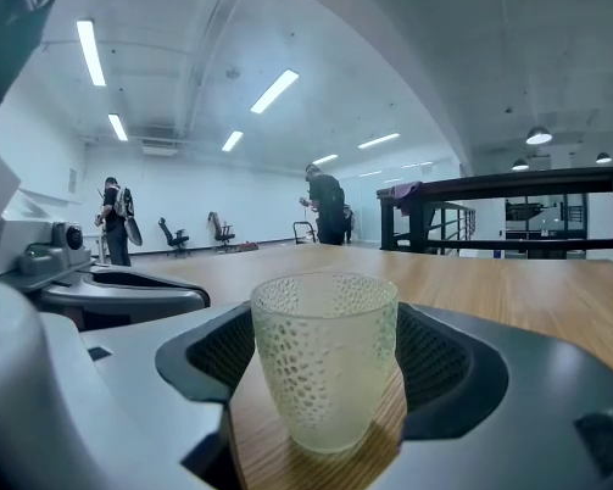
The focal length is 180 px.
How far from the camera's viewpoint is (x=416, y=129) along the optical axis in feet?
12.15

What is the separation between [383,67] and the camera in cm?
215.9

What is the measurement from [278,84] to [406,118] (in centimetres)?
344.9

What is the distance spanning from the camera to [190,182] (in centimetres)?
490.3

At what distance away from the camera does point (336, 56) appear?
6.724ft

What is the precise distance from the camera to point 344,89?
2.88 metres

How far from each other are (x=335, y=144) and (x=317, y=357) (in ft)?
20.00

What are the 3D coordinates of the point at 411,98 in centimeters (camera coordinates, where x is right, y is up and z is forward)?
(225.9, 315.2, 282.6)

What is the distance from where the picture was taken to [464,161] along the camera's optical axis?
2970 mm

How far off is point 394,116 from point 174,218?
21.999ft

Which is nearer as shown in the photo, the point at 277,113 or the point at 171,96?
the point at 171,96

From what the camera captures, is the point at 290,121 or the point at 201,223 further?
the point at 201,223

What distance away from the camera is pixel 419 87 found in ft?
3.87

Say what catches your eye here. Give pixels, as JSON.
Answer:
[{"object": "black railing", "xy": [518, 244]}, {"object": "clear dimpled cup", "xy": [323, 367]}]

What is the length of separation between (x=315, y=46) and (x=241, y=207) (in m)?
4.84

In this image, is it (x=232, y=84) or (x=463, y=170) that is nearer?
(x=232, y=84)

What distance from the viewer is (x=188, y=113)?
3241 mm

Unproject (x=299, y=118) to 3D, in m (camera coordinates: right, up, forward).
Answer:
(-0.241, 3.148, 3.960)
